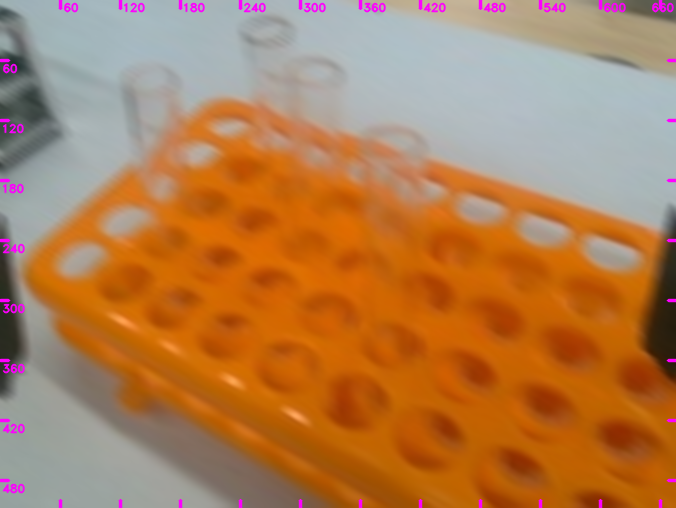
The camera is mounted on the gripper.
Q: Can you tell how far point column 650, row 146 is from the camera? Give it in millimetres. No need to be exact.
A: 324
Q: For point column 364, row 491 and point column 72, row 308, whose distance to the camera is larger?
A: point column 72, row 308
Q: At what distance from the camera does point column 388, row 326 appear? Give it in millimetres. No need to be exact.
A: 192
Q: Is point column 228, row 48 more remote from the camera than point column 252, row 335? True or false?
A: true
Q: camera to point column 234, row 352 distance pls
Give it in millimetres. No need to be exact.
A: 195
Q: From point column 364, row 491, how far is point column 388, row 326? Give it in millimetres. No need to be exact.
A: 47
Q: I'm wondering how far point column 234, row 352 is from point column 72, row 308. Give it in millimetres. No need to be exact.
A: 61
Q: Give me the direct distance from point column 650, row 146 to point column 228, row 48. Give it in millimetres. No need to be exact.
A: 253
